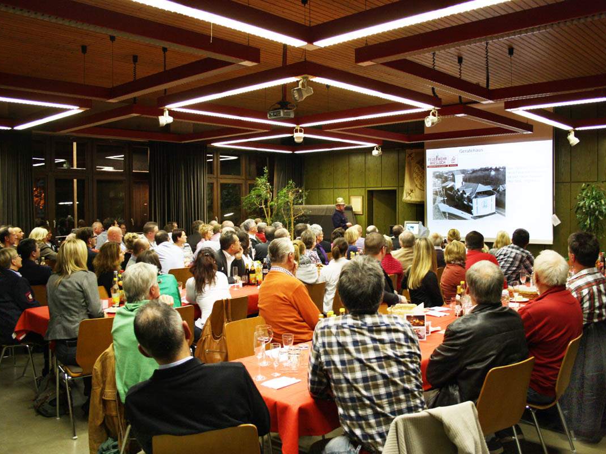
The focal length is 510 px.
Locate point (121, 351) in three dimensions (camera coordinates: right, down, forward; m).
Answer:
(-1.10, 0.76, 3.07)

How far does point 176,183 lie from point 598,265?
10258 millimetres

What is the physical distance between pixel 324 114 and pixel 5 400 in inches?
255

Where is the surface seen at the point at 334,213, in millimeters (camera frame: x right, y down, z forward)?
(851, -379, 13819)

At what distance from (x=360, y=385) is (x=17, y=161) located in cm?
1108

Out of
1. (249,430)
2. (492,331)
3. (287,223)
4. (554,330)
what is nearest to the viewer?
(249,430)

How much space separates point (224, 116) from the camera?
8.77m

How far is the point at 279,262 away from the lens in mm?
3954

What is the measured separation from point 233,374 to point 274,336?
1.61 meters

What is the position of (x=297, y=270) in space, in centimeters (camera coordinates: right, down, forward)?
(-6, 50, 577)

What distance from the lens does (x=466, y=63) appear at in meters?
8.36

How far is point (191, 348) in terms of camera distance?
4902mm

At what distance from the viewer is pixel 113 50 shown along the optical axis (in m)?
7.20

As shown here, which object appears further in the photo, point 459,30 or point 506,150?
point 506,150

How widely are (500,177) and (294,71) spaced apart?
866 centimetres

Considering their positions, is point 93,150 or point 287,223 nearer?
point 93,150

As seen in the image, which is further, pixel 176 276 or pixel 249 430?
pixel 176 276

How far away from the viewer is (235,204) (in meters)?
16.0

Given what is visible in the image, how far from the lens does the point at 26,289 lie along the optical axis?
516 centimetres

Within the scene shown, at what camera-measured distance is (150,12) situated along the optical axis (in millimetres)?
5897

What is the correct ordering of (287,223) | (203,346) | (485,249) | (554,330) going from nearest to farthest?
(554,330) → (203,346) → (485,249) → (287,223)

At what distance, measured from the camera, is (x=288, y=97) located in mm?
10818

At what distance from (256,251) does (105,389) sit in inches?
172
